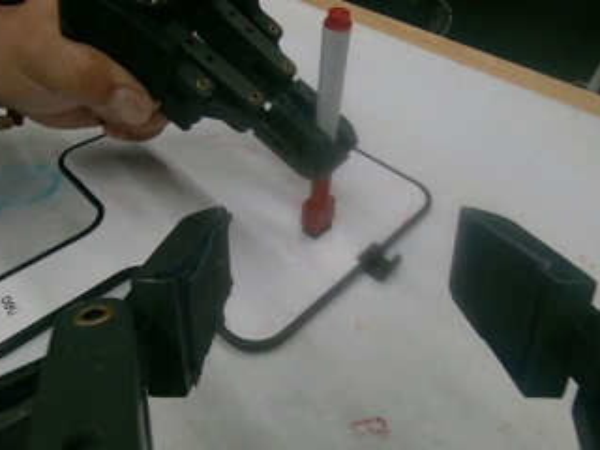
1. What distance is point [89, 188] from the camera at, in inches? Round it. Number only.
10
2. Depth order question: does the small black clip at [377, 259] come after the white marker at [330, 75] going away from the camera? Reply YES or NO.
YES
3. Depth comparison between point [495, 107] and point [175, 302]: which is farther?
point [495, 107]
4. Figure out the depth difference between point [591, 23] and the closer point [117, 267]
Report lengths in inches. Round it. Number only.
44
